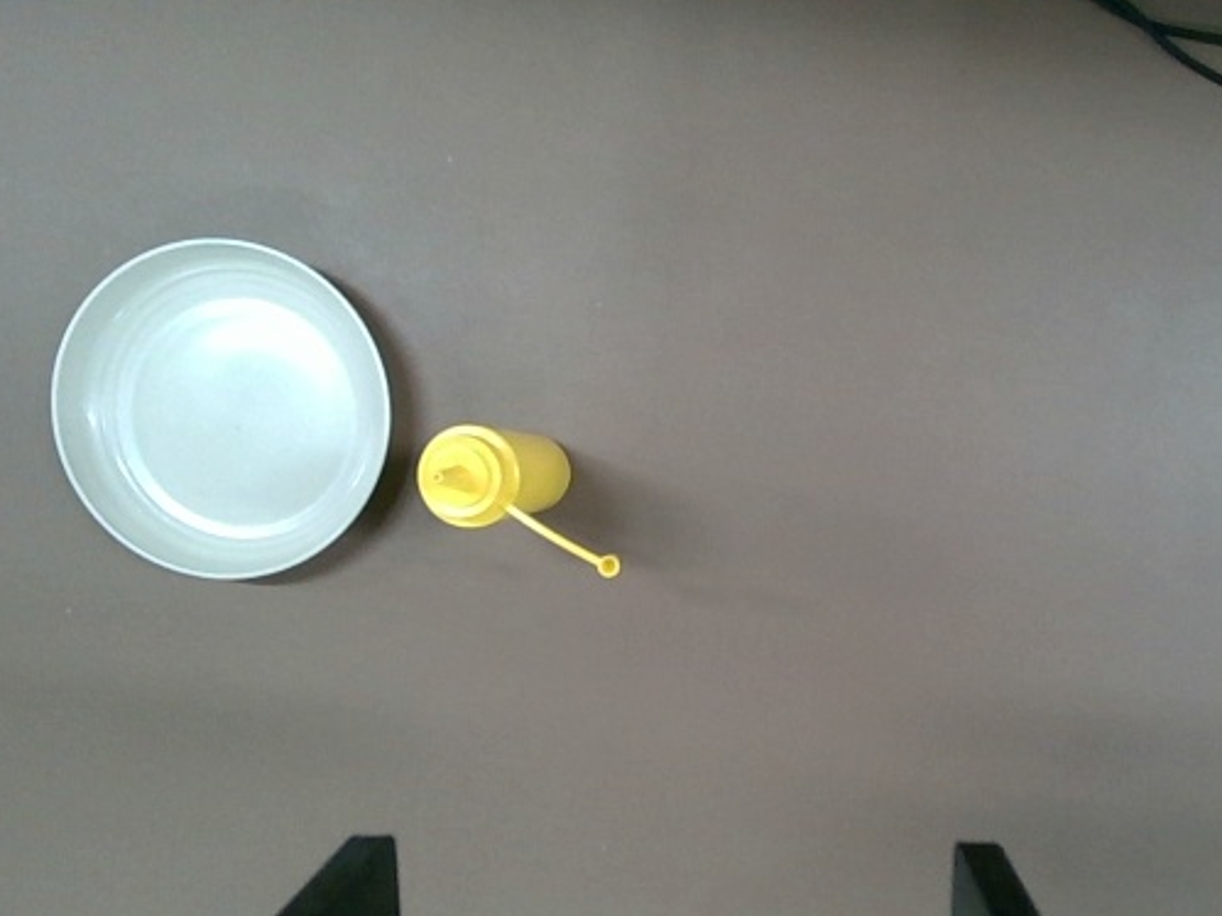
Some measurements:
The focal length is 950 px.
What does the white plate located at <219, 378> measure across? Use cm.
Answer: 19.8 cm
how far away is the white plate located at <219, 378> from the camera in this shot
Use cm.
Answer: 56.9 cm
